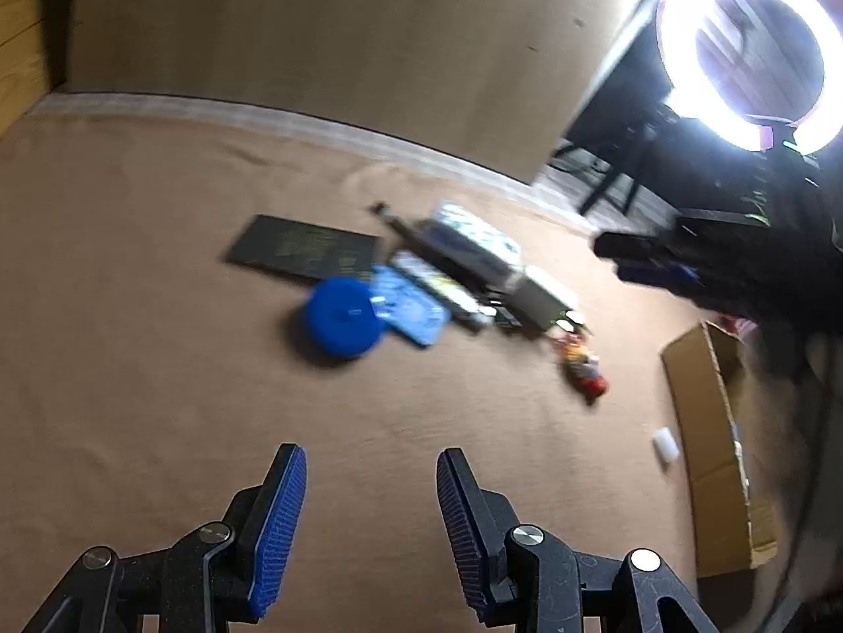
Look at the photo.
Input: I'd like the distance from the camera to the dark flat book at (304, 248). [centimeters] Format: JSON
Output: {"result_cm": 26.5}
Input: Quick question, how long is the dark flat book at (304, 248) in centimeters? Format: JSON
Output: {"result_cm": 9.4}
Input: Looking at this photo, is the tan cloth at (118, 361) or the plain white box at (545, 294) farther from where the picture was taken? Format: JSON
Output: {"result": "plain white box"}
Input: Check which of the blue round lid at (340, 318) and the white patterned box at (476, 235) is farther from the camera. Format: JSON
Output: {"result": "white patterned box"}
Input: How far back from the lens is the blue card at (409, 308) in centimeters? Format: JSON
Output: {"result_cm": 26.9}
